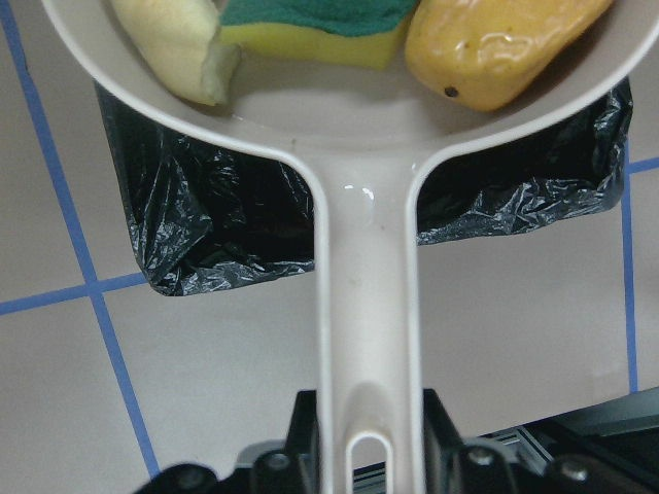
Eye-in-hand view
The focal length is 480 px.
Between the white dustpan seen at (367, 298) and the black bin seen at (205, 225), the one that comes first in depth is the white dustpan.
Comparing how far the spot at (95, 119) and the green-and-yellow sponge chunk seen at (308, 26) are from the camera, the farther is the spot at (95, 119).
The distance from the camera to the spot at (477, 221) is 0.292 meters.
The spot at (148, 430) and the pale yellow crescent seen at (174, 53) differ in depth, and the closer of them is the pale yellow crescent seen at (174, 53).
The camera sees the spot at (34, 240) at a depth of 0.372 meters.
